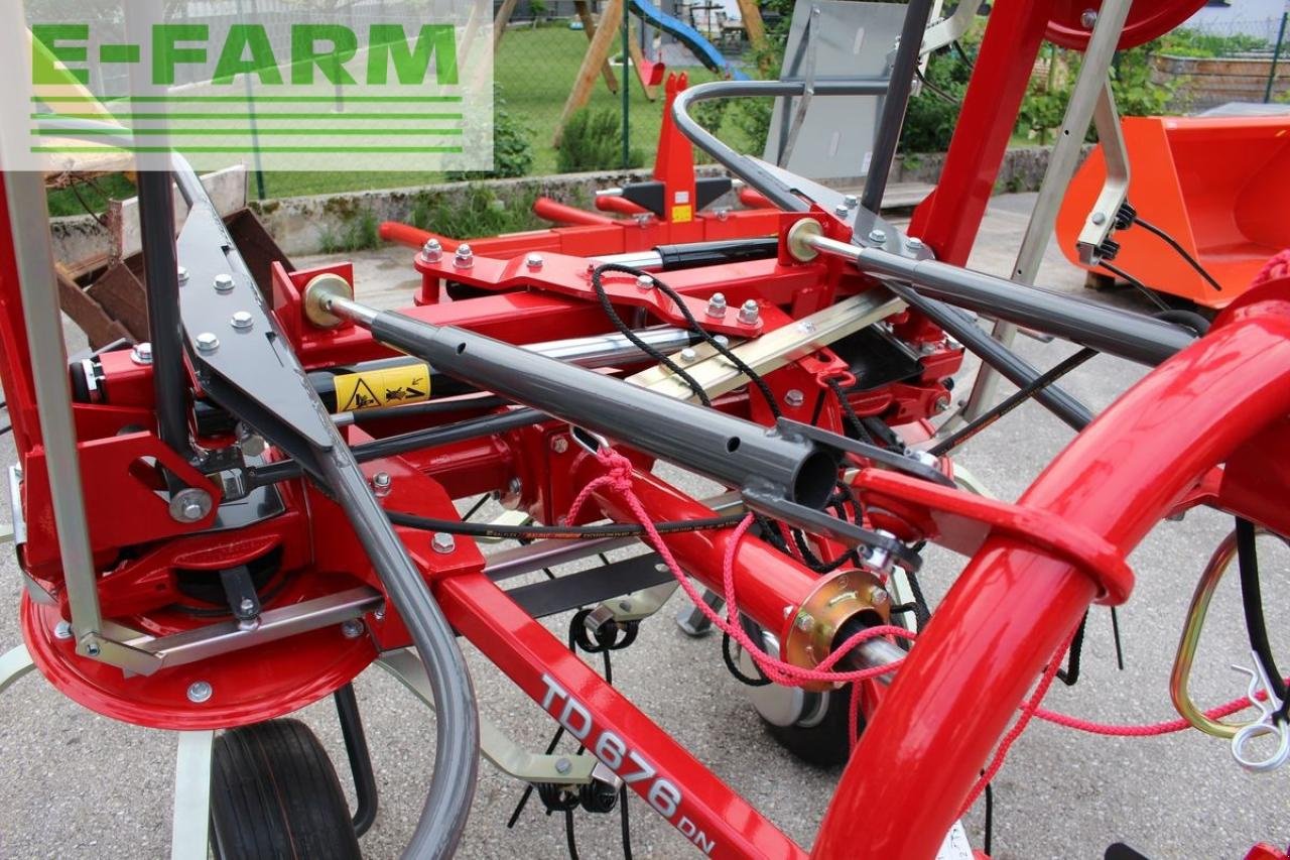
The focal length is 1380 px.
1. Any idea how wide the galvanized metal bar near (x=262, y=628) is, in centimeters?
3.8cm
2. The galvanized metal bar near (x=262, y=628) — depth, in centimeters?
169.8cm
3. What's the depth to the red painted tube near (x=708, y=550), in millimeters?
1688mm
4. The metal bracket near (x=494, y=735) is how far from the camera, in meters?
1.832m
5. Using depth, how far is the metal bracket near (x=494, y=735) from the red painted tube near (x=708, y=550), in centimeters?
40.6cm
